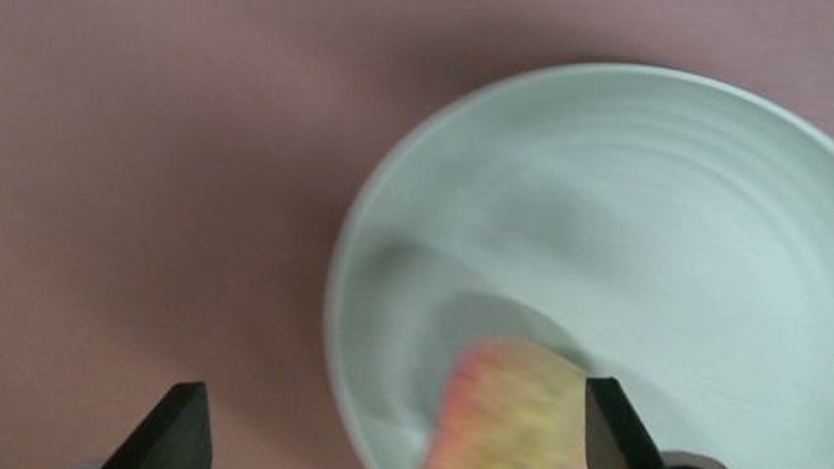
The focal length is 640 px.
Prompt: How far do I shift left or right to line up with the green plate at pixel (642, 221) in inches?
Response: Right by 3.6 inches

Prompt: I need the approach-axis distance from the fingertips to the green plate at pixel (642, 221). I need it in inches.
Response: Approx. 3.4 inches

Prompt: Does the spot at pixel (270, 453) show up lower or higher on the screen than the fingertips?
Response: Lower

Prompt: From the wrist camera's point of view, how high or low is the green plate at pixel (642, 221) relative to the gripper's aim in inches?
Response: Up by 1.0 inches

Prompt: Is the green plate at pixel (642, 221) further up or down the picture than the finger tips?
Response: Up

